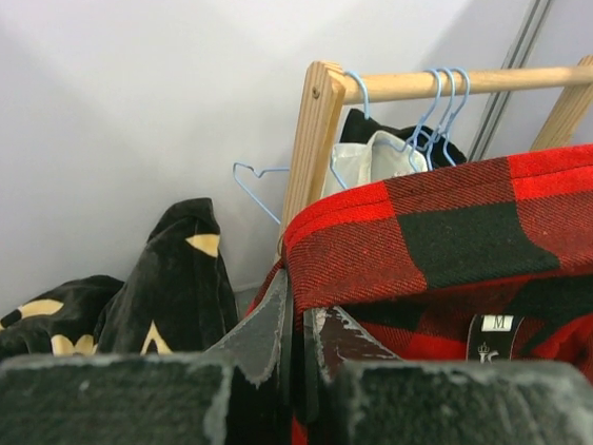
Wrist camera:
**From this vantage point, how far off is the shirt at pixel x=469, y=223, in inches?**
4.6 in, roughly.

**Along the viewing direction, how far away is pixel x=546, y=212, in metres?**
Roughly 0.121 m from the viewpoint.

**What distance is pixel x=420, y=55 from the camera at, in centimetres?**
It's roughly 75.9 cm from the lens.

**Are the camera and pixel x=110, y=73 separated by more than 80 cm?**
no

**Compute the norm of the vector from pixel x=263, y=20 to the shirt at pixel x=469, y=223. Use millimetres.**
~595 mm

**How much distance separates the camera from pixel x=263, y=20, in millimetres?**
619 mm or so.

